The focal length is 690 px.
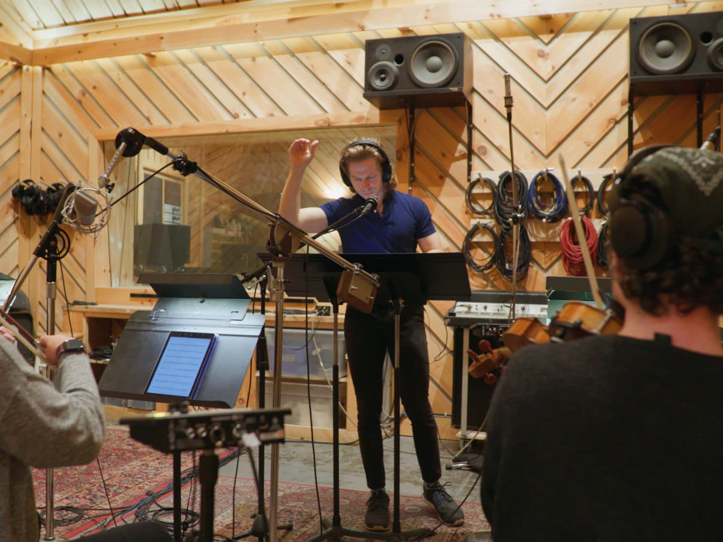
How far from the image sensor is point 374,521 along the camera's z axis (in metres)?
2.70

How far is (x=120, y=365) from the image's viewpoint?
218cm

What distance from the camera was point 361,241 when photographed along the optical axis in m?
2.88

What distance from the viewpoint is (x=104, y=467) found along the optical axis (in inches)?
145

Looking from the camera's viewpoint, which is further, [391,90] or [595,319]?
[391,90]

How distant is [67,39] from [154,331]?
436 centimetres

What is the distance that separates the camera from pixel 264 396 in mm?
2387

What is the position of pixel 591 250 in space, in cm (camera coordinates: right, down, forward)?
(138, -12, 417)

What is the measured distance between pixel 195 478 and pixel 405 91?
101 inches

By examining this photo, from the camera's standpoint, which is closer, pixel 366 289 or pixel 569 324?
pixel 569 324

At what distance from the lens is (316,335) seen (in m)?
4.43

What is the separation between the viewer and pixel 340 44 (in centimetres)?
483

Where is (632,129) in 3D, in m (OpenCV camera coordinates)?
(1.67, -0.87, 4.30)

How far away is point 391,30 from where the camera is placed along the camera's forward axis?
187 inches

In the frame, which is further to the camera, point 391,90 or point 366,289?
point 391,90

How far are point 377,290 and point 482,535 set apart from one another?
1.07m

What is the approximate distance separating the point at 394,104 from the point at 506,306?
5.01ft

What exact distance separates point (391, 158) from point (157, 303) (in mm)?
2839

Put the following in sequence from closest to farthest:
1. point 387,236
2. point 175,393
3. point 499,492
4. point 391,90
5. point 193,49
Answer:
point 499,492 → point 175,393 → point 387,236 → point 391,90 → point 193,49

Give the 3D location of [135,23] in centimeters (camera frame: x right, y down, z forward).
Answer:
(-181, -199, 542)

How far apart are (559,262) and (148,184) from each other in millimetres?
3293

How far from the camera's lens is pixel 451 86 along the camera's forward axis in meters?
4.20

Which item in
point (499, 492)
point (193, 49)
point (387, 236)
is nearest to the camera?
point (499, 492)
